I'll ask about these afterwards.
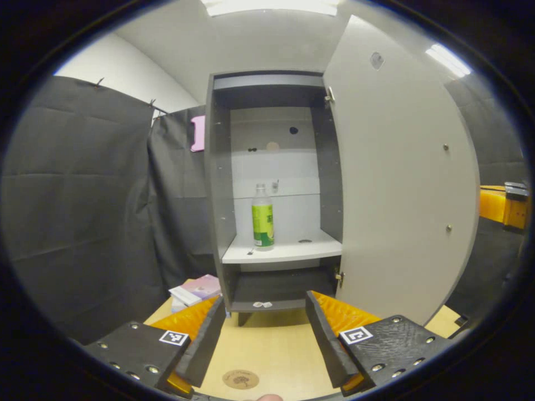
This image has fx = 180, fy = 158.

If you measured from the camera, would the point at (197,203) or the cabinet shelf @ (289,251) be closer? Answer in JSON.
{"value": "cabinet shelf @ (289,251)"}
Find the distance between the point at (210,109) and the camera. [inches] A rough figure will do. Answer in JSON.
{"value_in": 18}
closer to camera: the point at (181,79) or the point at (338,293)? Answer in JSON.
{"value": "point at (338,293)"}
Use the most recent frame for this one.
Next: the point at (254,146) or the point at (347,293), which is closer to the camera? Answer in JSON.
{"value": "point at (347,293)"}
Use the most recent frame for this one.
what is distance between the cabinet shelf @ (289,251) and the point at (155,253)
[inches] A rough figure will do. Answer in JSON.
{"value_in": 40}
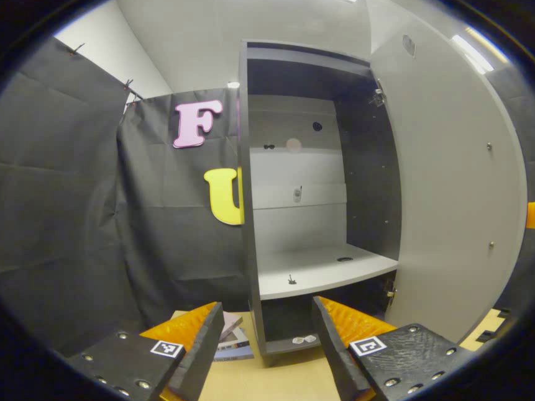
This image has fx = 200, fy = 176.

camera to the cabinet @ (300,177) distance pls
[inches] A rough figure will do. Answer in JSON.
{"value_in": 27}
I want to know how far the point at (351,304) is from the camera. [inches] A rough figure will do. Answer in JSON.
{"value_in": 22}
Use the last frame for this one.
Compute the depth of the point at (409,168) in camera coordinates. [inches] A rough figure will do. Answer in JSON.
{"value_in": 15}
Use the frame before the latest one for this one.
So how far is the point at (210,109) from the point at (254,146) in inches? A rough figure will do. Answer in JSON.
{"value_in": 13}
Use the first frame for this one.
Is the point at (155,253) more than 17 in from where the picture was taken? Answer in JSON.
{"value": true}
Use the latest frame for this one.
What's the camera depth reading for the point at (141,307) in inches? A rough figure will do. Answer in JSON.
{"value_in": 31}
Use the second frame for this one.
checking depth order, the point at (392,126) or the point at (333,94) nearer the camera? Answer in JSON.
{"value": "point at (392,126)"}
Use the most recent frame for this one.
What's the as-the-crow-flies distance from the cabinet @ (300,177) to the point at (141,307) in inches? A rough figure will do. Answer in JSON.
{"value_in": 44}
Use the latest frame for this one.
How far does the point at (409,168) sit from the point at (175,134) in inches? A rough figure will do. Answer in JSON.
{"value_in": 43}
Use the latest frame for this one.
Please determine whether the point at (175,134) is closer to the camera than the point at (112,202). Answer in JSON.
{"value": false}
